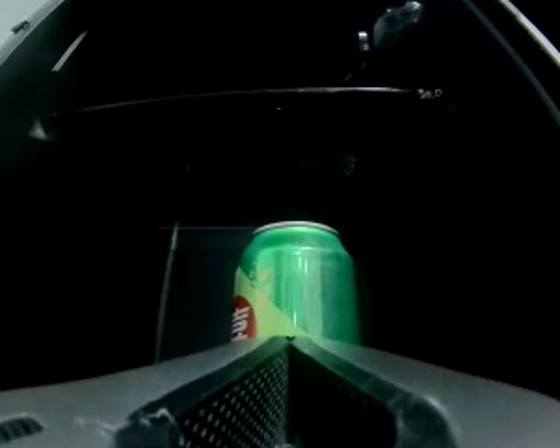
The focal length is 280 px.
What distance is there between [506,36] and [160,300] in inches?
17.06

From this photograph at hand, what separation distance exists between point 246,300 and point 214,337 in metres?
0.253

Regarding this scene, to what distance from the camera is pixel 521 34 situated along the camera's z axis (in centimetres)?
9.3

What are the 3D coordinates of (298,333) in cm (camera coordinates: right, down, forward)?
(0.8, 4.6, 11.5)

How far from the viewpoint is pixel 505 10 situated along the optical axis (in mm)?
102

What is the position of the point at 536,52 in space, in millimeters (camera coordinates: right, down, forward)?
(117, -76, 86)

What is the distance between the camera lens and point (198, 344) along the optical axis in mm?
345

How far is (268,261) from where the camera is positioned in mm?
132

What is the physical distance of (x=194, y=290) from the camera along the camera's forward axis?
37.3 cm

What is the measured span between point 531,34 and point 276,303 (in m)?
0.178

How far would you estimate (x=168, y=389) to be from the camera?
6.5 centimetres

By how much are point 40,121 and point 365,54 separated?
10.49 inches

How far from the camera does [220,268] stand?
1.255 feet

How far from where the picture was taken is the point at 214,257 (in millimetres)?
389

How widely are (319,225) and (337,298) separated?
3.8 centimetres

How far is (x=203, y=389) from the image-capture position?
0.233ft

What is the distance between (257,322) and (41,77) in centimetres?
25.1

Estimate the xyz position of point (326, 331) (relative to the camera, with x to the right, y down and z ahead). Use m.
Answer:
(0.020, 0.046, 0.117)
